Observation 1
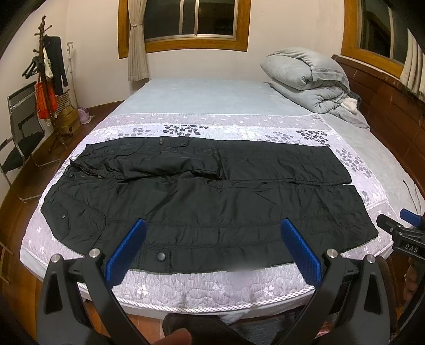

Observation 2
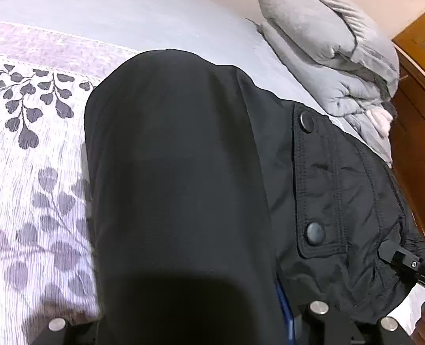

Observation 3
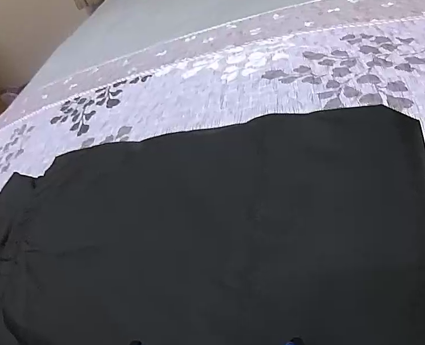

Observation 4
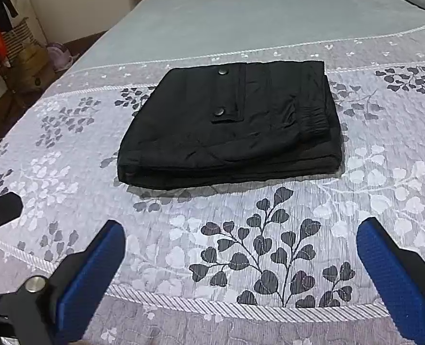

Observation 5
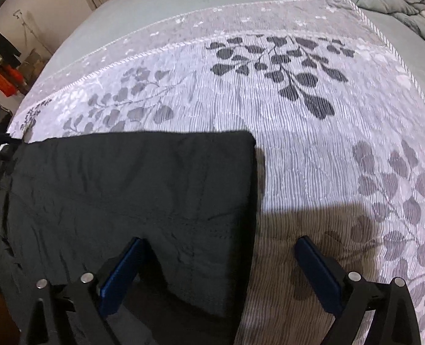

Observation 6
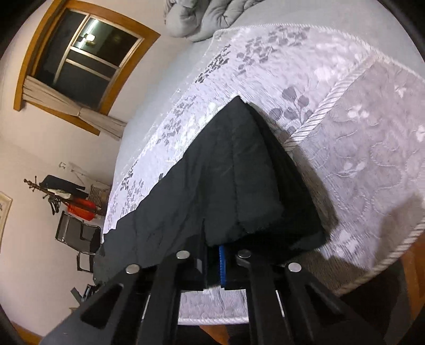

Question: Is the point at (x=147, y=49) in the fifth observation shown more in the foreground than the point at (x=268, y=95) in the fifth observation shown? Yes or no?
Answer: No

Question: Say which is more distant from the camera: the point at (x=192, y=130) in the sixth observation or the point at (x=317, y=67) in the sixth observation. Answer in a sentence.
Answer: Between the point at (x=192, y=130) in the sixth observation and the point at (x=317, y=67) in the sixth observation, the object deeper in the scene is the point at (x=192, y=130) in the sixth observation.

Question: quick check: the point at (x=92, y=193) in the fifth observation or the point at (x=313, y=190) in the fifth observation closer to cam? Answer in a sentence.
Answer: The nearer to the camera, of the point at (x=92, y=193) in the fifth observation and the point at (x=313, y=190) in the fifth observation, is the point at (x=313, y=190) in the fifth observation.

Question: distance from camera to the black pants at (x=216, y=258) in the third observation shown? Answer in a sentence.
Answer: The estimated depth of the black pants at (x=216, y=258) in the third observation shown from the camera is 17.4 cm.

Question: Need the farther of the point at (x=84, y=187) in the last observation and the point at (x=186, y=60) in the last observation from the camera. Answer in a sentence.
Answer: Of the point at (x=84, y=187) in the last observation and the point at (x=186, y=60) in the last observation, the one with the larger depth is the point at (x=84, y=187) in the last observation.

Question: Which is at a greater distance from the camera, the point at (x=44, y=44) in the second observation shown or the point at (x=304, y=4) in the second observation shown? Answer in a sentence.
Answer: Measured from the camera, the farther of the point at (x=44, y=44) in the second observation shown and the point at (x=304, y=4) in the second observation shown is the point at (x=304, y=4) in the second observation shown.

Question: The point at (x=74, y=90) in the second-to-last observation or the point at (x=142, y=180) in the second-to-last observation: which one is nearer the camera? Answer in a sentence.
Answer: Looking at the point at (x=74, y=90) in the second-to-last observation and the point at (x=142, y=180) in the second-to-last observation, the camera sits closer to the point at (x=142, y=180) in the second-to-last observation.

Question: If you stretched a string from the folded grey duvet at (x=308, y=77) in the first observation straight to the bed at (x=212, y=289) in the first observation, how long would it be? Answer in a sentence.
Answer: A string stretched from the folded grey duvet at (x=308, y=77) in the first observation to the bed at (x=212, y=289) in the first observation would measure 128.1 cm.

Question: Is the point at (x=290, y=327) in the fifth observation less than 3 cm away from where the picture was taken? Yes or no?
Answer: No

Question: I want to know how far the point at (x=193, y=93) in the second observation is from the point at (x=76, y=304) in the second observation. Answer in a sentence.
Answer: Measured in 3D, the distance from the point at (x=193, y=93) in the second observation to the point at (x=76, y=304) in the second observation is 15.7 cm.

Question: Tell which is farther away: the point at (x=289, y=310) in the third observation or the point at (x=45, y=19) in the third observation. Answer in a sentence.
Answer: Of the pair the point at (x=289, y=310) in the third observation and the point at (x=45, y=19) in the third observation, the one farther out is the point at (x=45, y=19) in the third observation.

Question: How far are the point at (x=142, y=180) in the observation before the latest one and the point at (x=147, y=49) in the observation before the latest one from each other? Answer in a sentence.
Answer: The point at (x=142, y=180) in the observation before the latest one and the point at (x=147, y=49) in the observation before the latest one sit about 25.4 cm from each other.

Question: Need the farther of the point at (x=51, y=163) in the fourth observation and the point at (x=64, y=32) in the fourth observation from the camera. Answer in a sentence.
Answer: Checking the point at (x=51, y=163) in the fourth observation against the point at (x=64, y=32) in the fourth observation, the farther from the camera turns out to be the point at (x=64, y=32) in the fourth observation.

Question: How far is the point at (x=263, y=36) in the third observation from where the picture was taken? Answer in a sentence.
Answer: The point at (x=263, y=36) in the third observation is at a depth of 49.2 cm.

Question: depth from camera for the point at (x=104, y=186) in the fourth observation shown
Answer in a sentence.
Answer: Seen from the camera, the point at (x=104, y=186) in the fourth observation shown lies at a depth of 47.4 cm.

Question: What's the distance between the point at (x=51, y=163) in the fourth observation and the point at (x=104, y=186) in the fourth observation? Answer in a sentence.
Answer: Between the point at (x=51, y=163) in the fourth observation and the point at (x=104, y=186) in the fourth observation, the distance is 18.3 cm.

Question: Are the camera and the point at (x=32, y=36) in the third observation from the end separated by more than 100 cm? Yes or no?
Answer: Yes

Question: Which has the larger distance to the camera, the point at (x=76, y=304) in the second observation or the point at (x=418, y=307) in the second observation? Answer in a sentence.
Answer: Between the point at (x=76, y=304) in the second observation and the point at (x=418, y=307) in the second observation, the more distant from the lens is the point at (x=418, y=307) in the second observation.

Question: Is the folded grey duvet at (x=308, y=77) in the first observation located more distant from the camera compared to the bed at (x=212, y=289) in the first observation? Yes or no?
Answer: Yes

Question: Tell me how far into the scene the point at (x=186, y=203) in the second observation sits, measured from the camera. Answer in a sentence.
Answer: The camera's distance to the point at (x=186, y=203) in the second observation comes out to 8.0 cm.

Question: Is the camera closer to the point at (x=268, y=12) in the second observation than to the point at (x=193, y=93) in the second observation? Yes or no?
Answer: No

